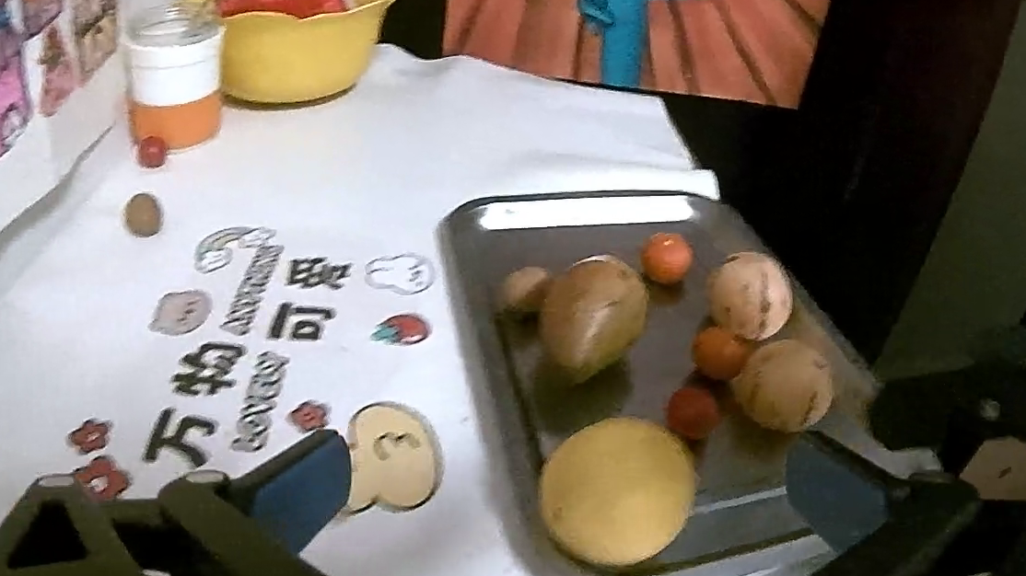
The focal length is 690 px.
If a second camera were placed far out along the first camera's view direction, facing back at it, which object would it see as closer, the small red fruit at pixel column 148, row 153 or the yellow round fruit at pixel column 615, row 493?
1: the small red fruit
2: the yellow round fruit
1: the small red fruit
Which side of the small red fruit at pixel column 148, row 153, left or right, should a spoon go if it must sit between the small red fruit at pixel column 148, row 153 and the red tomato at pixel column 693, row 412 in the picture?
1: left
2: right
2: right
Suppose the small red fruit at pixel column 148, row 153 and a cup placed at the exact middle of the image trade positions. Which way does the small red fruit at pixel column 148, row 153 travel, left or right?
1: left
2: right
2: right
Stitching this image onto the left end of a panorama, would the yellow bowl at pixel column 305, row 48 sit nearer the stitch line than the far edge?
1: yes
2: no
2: no
